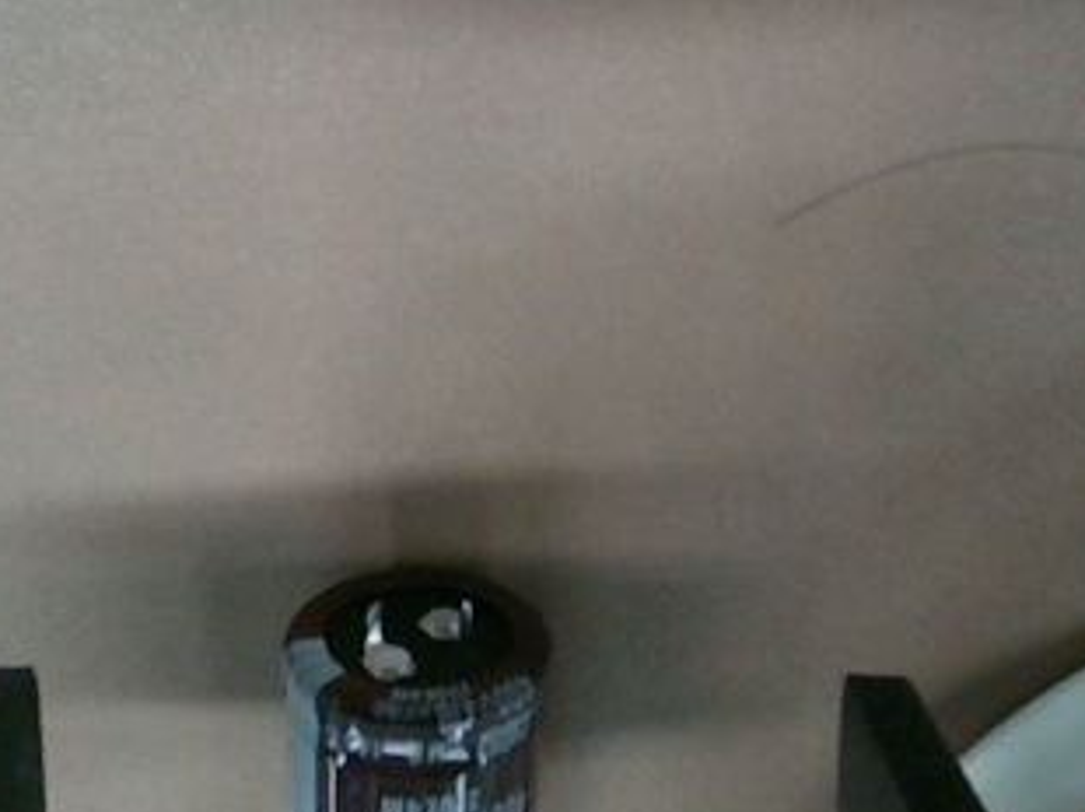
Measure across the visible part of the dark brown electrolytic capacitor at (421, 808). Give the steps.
True span ≈ 2.7 cm
Endpoints: (292, 808), (533, 808)
Span in pixels = 533 - 292 = 241 px
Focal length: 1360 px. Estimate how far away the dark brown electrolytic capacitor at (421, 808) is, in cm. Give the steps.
Depth = focal length × true span / span in pixels = 1360 × 2.7 / 241 = 15.2 cm
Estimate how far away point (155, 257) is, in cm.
15.9
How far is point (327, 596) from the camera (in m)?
0.163
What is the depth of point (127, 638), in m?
0.173
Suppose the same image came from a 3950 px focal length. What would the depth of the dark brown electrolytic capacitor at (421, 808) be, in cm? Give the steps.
Depth = focal length × true span / span in pixels = 3950 × 2.7 / 241 = 44.3 cm
